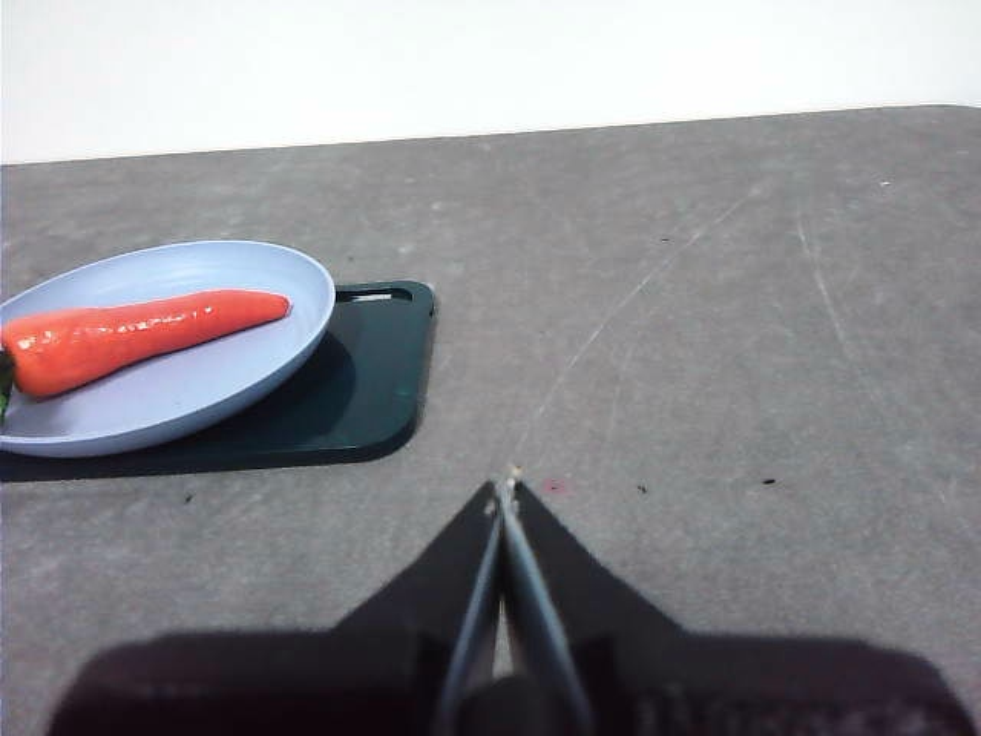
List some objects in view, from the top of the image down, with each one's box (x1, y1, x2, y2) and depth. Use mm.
- light blue plate: [0, 241, 334, 457], 354 mm
- black tray: [0, 281, 434, 481], 350 mm
- orange toy carrot: [0, 290, 290, 397], 340 mm

